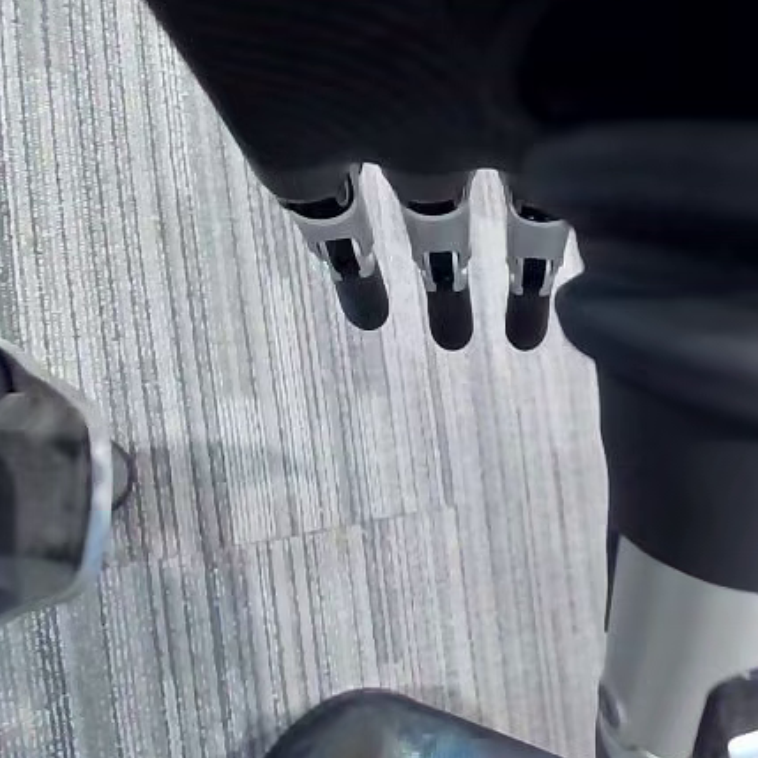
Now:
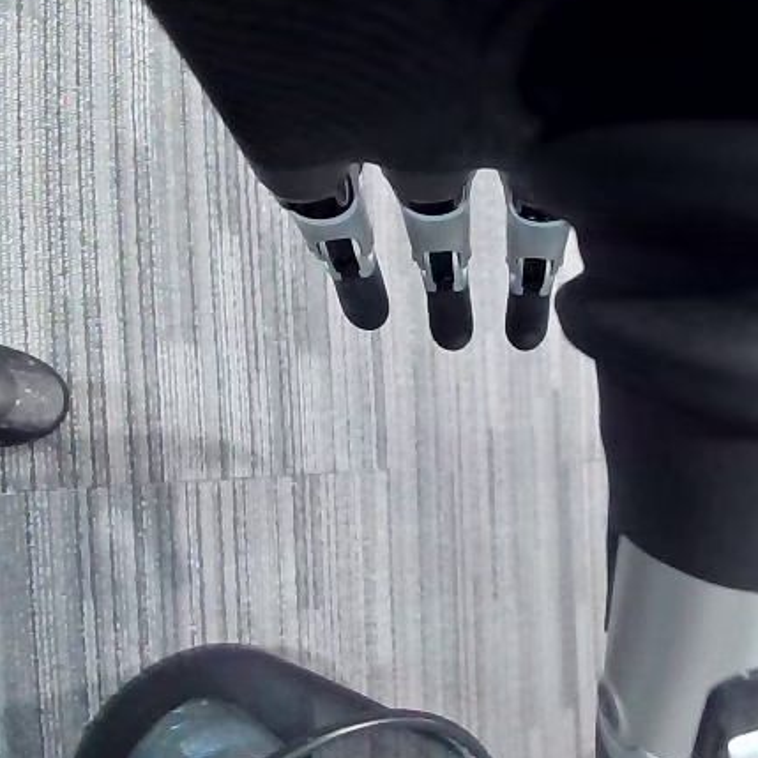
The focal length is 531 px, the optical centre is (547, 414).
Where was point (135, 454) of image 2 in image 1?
[203, 520]
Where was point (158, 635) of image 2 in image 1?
[240, 708]
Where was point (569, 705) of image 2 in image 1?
hidden
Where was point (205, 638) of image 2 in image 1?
[288, 706]
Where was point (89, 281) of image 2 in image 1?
[143, 343]
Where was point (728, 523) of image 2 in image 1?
on the gripper
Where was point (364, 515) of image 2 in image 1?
[437, 557]
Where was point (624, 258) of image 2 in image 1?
on the gripper
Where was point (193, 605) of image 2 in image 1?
[273, 672]
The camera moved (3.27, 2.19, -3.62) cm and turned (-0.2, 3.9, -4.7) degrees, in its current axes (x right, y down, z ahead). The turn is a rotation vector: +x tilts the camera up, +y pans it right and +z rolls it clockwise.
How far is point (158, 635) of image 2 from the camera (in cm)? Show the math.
In image 1: (240, 708)
Lens distortion: small
With the camera's turn undone = (240, 708) rotated by (0.2, -3.9, 4.7) degrees = (166, 690)
Shift in y = 690 - 635 = 55 px
Pixels from centre = 690 - 414 = 276 px
Depth = (focal length × move down - pixels from centre × move ahead) / shift = (531 × 2.19 - 276 × (-3.62)) / 55 = (1162.89 - (-999.12)) / 55 = 2162.01 / 55 = 39.3 cm
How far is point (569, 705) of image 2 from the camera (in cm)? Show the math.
In image 1: hidden, so can't triangulate
Depth ≈ 70.9 cm
